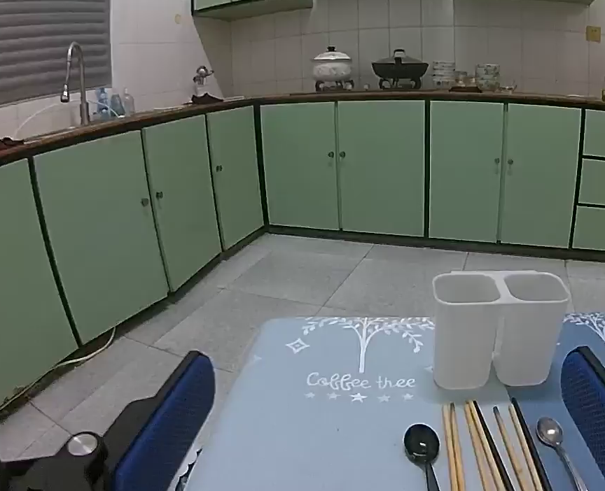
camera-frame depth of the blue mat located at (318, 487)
The camera is separated from the blue mat located at (318, 487) by 355 mm.
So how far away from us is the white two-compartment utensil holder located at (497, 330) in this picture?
From where the picture was taken, the white two-compartment utensil holder located at (497, 330) is about 421 mm away.
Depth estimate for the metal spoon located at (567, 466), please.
The metal spoon located at (567, 466) is at a depth of 313 mm.
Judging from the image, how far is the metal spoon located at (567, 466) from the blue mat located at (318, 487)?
The blue mat located at (318, 487) lies at a distance from the metal spoon located at (567, 466) of about 238 mm.
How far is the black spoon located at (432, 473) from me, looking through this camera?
The black spoon located at (432, 473) lies at roughly 342 mm from the camera.
